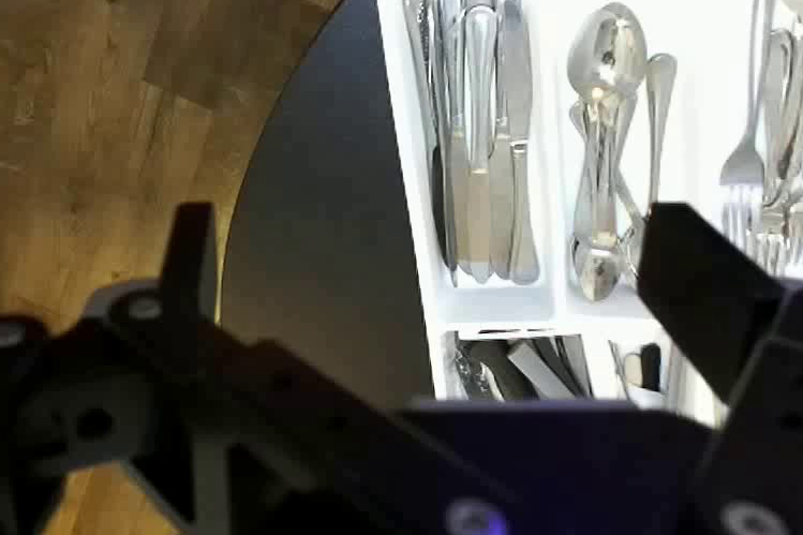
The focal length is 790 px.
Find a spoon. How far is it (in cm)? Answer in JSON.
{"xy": [609, 45], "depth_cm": 50.5}
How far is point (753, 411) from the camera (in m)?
0.09
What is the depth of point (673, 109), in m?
0.52
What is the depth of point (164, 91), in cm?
146.7
